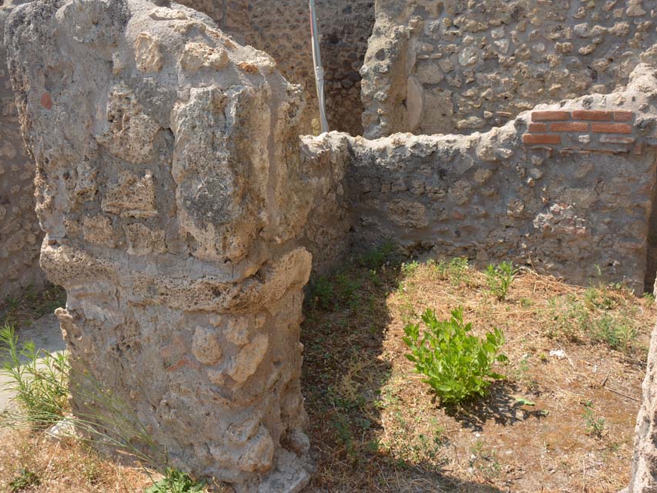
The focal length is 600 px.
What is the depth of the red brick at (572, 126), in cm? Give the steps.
Endpoints: (550, 126), (589, 127)
Physical size ≈ 29.4 cm
Size in pixels = √((589 - 550)² + (127 - 126)²) = 39 px
Depth = focal length · physical size / size in pixels = 600 · 29.4 / 39 = 452.3 cm
